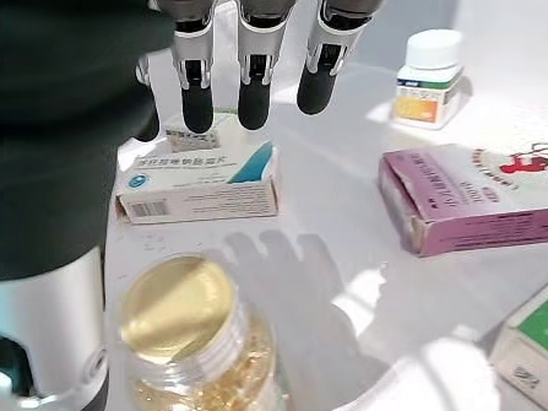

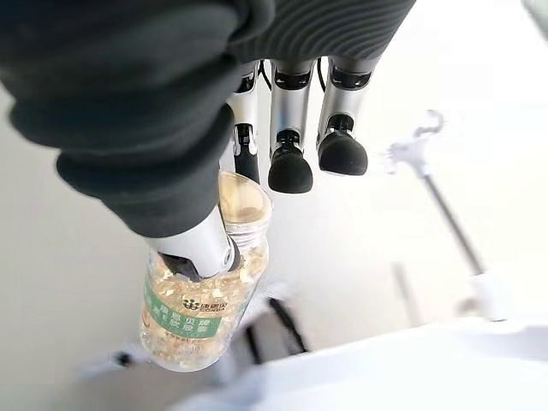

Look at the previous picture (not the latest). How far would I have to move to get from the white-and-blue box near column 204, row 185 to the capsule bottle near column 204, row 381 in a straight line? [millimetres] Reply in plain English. My estimate is 175 mm.
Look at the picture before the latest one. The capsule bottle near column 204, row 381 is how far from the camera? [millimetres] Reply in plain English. Looks like 113 mm.
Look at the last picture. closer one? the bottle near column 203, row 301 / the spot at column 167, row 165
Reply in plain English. The spot at column 167, row 165 is nearer.
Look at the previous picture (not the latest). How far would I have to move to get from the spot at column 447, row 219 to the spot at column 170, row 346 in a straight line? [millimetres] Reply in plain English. Around 175 mm.
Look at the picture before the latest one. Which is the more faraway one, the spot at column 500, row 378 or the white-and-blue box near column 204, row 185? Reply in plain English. Farther: the white-and-blue box near column 204, row 185
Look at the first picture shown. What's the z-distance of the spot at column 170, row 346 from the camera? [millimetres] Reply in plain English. I'd say 111 mm.
